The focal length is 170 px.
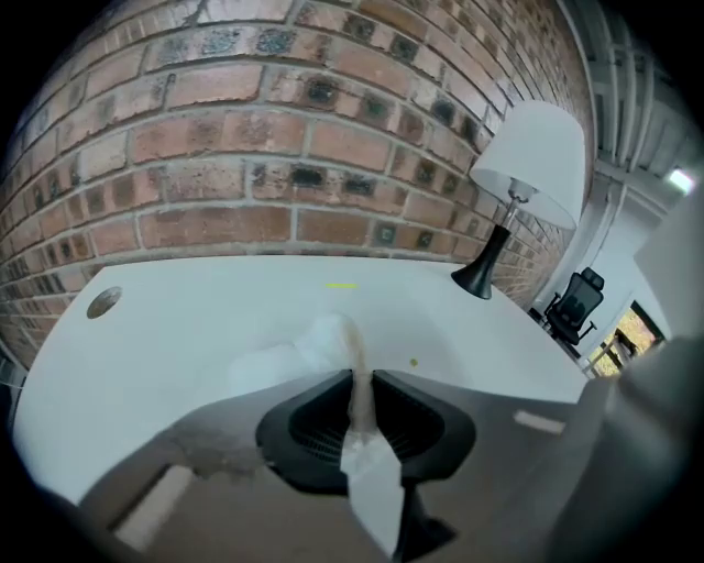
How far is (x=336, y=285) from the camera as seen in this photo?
0.677ft

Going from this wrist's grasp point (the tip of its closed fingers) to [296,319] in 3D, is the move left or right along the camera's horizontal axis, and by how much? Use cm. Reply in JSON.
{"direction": "left", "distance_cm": 6.5}

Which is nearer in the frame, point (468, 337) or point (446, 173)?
point (468, 337)

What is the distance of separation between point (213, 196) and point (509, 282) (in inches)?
46.76

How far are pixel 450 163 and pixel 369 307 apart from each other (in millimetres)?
301

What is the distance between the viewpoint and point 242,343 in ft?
0.369

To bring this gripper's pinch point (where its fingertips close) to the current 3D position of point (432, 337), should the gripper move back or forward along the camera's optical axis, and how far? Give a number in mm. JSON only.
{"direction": "forward", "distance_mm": 59}

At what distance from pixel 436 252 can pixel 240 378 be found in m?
0.409

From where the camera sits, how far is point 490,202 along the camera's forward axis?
0.333 meters

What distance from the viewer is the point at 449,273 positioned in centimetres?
33.9

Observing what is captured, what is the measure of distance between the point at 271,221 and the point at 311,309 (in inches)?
5.60

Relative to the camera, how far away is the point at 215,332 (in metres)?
0.111

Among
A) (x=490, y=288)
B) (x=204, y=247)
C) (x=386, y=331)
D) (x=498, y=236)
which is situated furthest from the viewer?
(x=490, y=288)

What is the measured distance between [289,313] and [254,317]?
33 millimetres

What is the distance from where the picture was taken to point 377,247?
0.300 metres

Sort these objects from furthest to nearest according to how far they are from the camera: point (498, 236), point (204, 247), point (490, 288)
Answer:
point (490, 288)
point (498, 236)
point (204, 247)

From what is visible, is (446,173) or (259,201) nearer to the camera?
(259,201)

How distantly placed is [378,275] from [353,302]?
85 mm

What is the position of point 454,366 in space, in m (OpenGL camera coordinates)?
(0.095, -0.078, -0.140)

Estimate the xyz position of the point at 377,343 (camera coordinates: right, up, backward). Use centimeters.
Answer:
(1.9, -5.2, -14.7)

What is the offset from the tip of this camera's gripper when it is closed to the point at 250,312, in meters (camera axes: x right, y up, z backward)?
(-0.108, 0.030, -0.029)

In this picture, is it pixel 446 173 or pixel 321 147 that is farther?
pixel 446 173

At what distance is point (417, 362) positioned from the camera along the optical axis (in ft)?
0.452

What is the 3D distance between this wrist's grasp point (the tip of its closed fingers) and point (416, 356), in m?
0.058

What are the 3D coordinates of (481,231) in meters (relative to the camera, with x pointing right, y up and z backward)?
(0.342, 0.155, -0.385)

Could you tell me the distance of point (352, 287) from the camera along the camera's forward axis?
211 millimetres

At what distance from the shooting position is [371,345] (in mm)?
143
